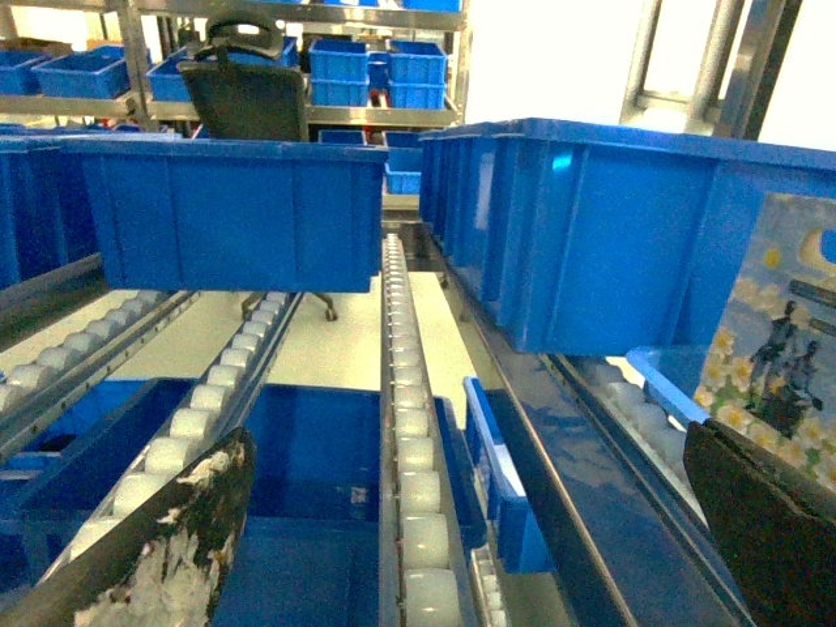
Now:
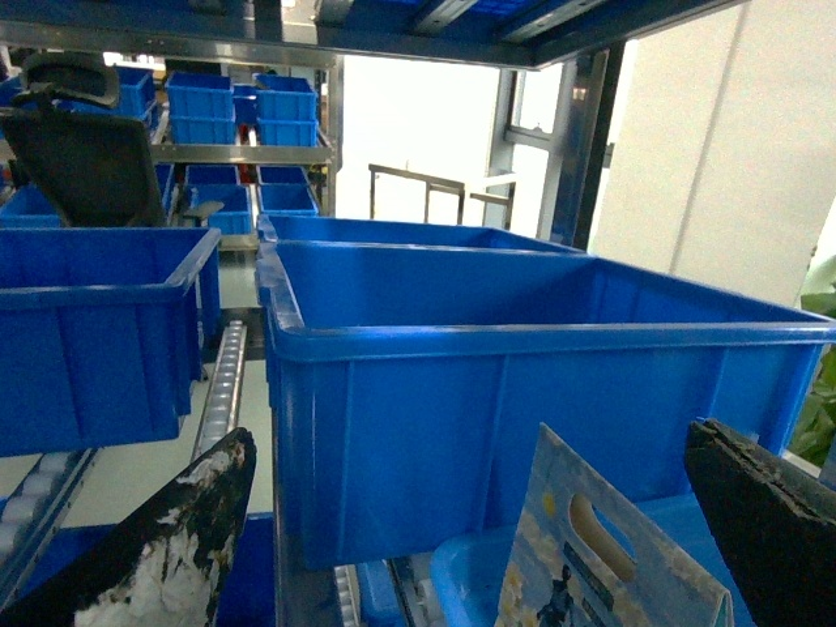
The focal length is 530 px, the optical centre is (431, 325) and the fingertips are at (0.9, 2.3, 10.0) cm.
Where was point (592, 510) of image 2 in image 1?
[827, 240]
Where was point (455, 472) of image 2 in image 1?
[655, 278]
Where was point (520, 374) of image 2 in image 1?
[727, 186]
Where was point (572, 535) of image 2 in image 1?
[801, 270]
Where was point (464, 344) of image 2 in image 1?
[684, 144]
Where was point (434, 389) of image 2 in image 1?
[650, 189]
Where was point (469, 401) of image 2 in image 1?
[678, 207]
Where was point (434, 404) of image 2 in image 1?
[648, 204]
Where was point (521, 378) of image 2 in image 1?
[727, 190]
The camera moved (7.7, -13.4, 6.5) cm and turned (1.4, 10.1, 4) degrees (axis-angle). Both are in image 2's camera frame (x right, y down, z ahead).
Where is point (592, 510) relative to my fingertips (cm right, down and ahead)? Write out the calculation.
In image 1: (827, 240)
Lens distortion: small
With the camera's turn undone = (827, 240) rotated by (-1.4, -10.1, -4) degrees = (691, 240)
Shift in y = 240 - 510 = -270 px
Pixels from centre = 240 - 325 = -85 px
Depth = (focal length · move down - pixels from centre · move ahead) / shift = (530 · (-13.4) - (-85) · 6.5) / (-270) = (-7102 - (-552.5)) / (-270) = -6549.5 / (-270) = 24.3 cm
Right of the camera = (x - centre x) · depth / focal length = (592 - 431) · 24.3 / 530 = 7.4 cm
Down from the camera = (y - centre y) · depth / focal length = (510 - 325) · 24.3 / 530 = 8.5 cm
From the fingertips = (right, down, depth) - fingertips = (7.4, 8.5, 24.3) - (0.9, 2.3, 10.0) = (6.5, 6.2, 14.3) cm
Between the fingers? no
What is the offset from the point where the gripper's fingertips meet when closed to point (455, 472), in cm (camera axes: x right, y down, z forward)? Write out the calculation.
In image 1: (655, 278)
Lens distortion: small
With the camera's turn undone = (655, 278) rotated by (-1.4, -10.1, -4) degrees = (548, 282)
Shift in y = 282 - 472 = -190 px
Pixels from centre = 282 - 325 = -43 px
Depth = (focal length · move down - pixels from centre · move ahead) / shift = (530 · (-13.4) - (-43) · 6.5) / (-190) = (-7102 - (-279.5)) / (-190) = -6822.5 / (-190) = 35.9 cm
Right of the camera = (x - centre x) · depth / focal length = (455 - 431) · 35.9 / 530 = 1.6 cm
Down from the camera = (y - centre y) · depth / focal length = (472 - 325) · 35.9 / 530 = 10.0 cm
From the fingertips = (right, down, depth) - fingertips = (1.6, 10.0, 35.9) - (0.9, 2.3, 10.0) = (0.7, 7.7, 25.9) cm
Between the fingers? no
